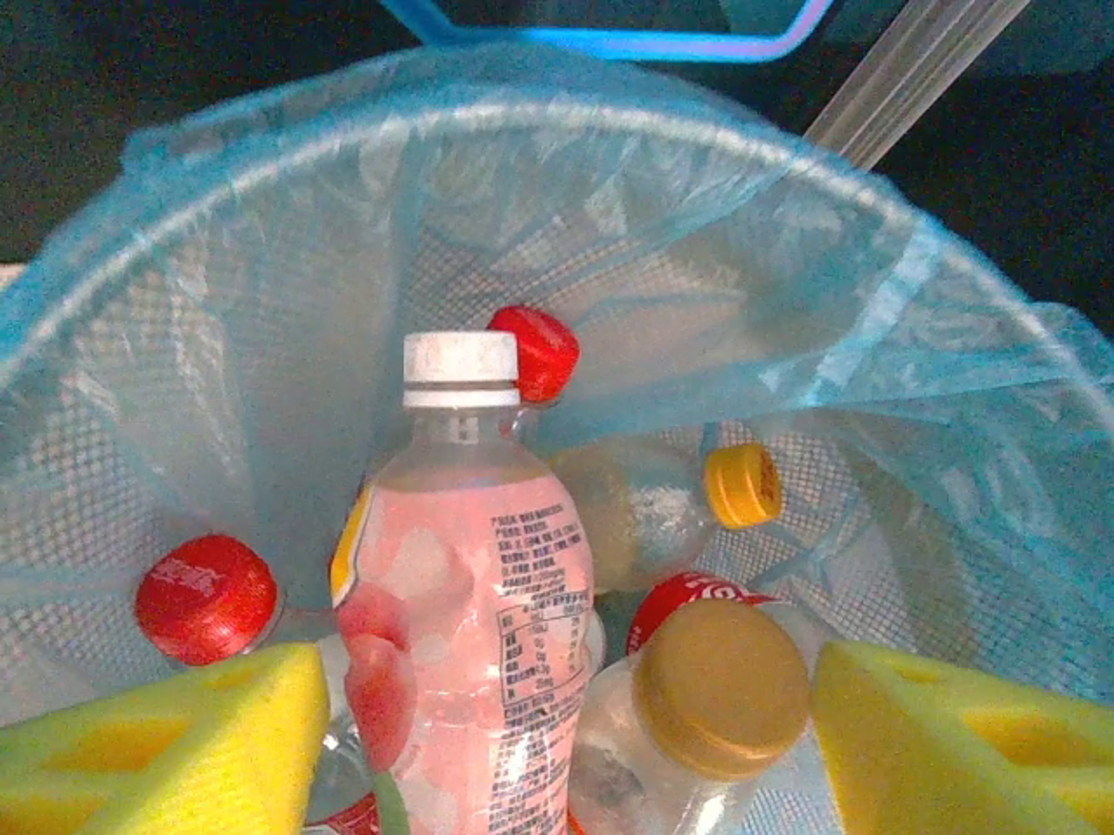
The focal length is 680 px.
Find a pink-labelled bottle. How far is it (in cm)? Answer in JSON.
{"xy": [470, 609], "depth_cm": 15.5}
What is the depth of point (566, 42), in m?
0.357
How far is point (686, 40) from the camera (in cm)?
37.8
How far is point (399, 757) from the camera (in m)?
0.156
